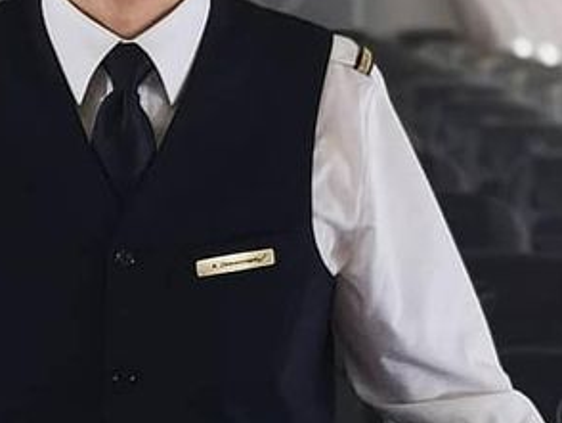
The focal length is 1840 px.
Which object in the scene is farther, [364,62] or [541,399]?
[541,399]

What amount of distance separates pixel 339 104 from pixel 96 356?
42cm

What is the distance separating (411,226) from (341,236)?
0.28 feet

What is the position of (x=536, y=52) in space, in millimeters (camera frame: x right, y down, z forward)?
(3014, -1886, 22127)

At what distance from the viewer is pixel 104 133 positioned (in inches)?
88.1

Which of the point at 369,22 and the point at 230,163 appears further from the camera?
the point at 369,22

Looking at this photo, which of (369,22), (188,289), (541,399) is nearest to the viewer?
(188,289)

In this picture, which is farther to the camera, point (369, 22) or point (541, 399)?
point (369, 22)

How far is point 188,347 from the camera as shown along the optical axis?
7.18ft

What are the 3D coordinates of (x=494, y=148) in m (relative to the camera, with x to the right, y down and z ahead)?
(1.08, -0.32, 9.48)

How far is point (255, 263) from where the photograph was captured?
2.20 m

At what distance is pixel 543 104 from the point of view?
46.4 feet

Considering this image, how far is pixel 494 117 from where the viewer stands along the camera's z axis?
10.3 metres

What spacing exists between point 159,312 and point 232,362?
0.11 meters

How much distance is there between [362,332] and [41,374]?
1.32ft

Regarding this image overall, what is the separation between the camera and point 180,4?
88.9 inches

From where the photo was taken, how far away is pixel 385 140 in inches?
88.5

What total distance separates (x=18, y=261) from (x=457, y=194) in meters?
4.21

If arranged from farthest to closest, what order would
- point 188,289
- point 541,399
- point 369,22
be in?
point 369,22 > point 541,399 > point 188,289

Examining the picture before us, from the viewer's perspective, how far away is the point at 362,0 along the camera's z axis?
23579mm

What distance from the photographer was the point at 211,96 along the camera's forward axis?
2246 mm

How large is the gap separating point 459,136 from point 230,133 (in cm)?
840

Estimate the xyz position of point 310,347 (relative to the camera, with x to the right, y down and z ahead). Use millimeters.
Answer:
(35, 164, 2243)
